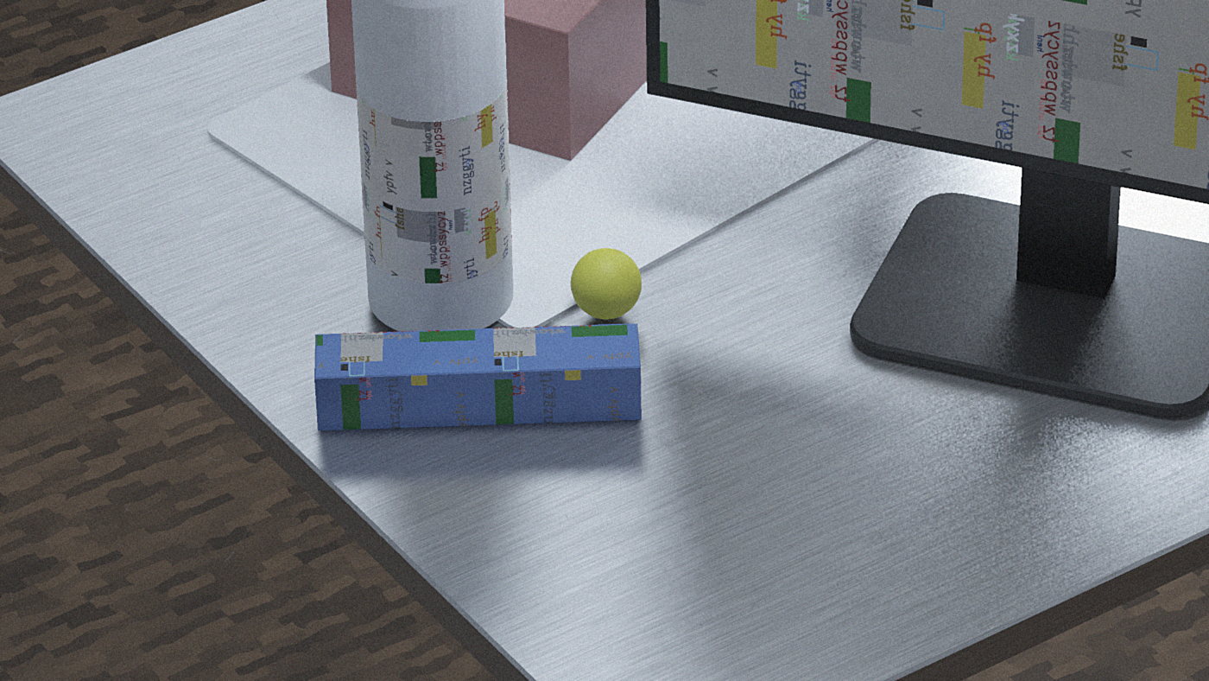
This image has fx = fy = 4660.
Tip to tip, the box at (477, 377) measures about 19 cm.
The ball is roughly 4 cm across.
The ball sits 276 cm from the camera.
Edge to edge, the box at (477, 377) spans 6 cm.
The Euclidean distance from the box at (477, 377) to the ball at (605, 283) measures 12 cm.
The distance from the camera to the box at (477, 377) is 269 cm.
